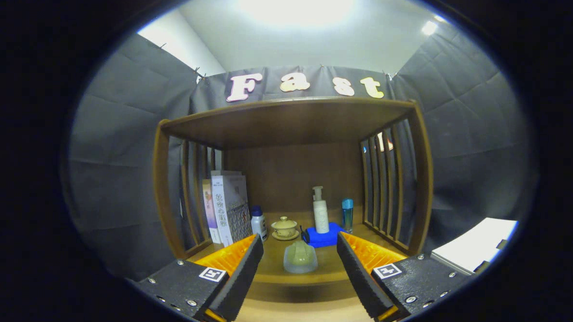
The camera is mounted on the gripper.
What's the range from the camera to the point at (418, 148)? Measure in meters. 0.231m
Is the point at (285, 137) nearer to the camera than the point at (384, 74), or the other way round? The point at (285, 137)
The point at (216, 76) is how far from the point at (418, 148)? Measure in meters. 1.630m
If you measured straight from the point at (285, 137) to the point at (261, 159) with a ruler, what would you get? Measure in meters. 0.174m
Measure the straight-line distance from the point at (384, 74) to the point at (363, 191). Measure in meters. 1.614m
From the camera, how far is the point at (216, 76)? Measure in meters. 1.207m
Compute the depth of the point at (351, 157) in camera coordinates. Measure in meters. 0.567m
